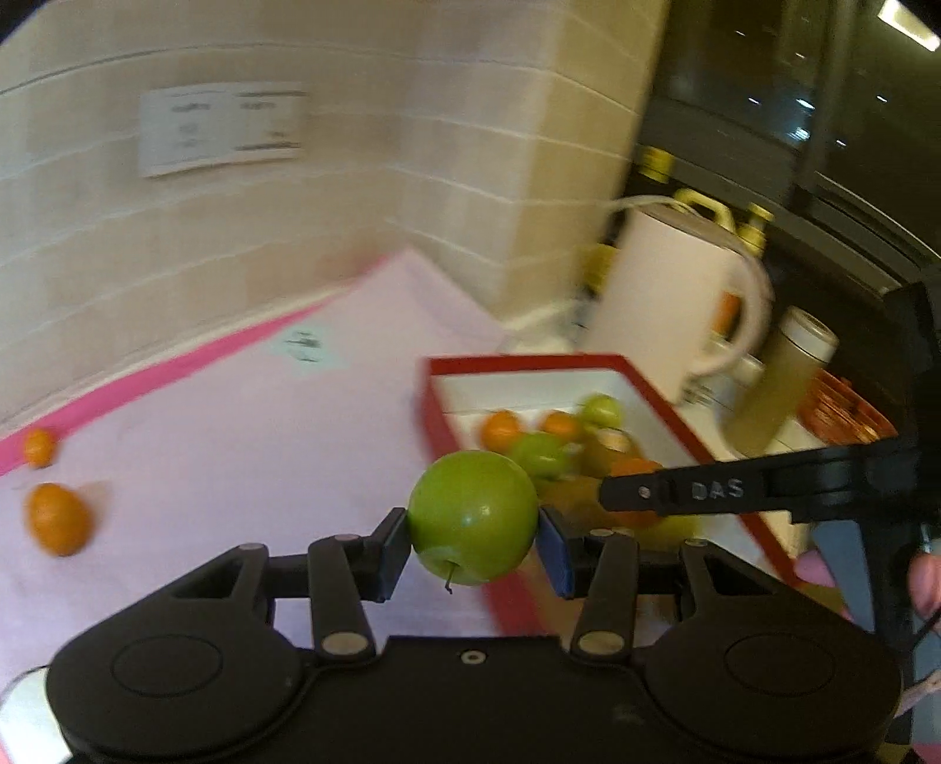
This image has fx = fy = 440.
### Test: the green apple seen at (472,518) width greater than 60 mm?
No

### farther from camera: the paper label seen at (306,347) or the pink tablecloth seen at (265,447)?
Of the paper label seen at (306,347) and the pink tablecloth seen at (265,447), the one farther from the camera is the paper label.

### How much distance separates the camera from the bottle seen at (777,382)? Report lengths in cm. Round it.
Seen from the camera, the bottle seen at (777,382) lies at a depth of 43 cm.

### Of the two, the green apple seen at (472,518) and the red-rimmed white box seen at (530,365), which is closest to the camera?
Of the green apple seen at (472,518) and the red-rimmed white box seen at (530,365), the lower depth value goes to the green apple.

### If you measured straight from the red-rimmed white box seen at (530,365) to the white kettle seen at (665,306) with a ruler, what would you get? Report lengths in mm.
As the crow flies, the red-rimmed white box seen at (530,365) to the white kettle seen at (665,306) is 185 mm.

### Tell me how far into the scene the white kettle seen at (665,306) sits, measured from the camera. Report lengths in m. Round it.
From the lens, the white kettle seen at (665,306) is about 0.45 m away.

